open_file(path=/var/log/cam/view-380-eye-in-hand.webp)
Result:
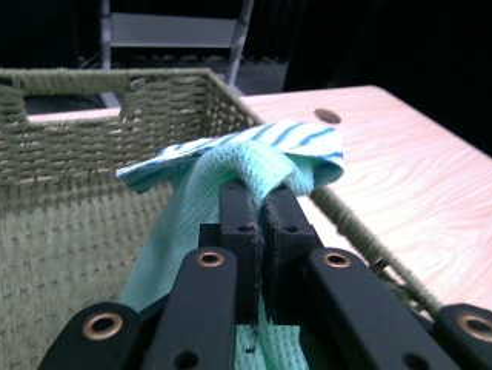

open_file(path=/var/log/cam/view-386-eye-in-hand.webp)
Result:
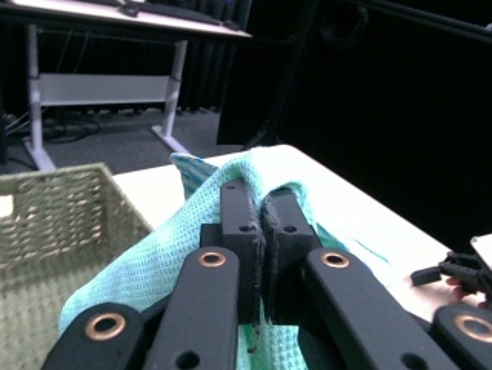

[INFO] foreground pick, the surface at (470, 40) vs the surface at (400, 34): The surface at (470, 40).
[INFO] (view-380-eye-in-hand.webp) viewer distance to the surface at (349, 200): 43.2 centimetres.
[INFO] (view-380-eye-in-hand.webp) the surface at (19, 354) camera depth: 20.6 centimetres.
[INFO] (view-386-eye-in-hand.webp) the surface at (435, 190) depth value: 128.7 centimetres.
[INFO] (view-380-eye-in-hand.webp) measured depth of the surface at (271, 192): 10.1 centimetres.
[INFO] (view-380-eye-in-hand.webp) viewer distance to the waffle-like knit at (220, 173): 11.7 centimetres.
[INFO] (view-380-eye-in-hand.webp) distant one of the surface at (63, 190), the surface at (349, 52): The surface at (349, 52).
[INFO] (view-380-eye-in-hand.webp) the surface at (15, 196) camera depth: 29.3 centimetres.
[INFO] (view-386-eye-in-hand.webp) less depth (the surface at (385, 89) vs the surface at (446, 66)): The surface at (446, 66).
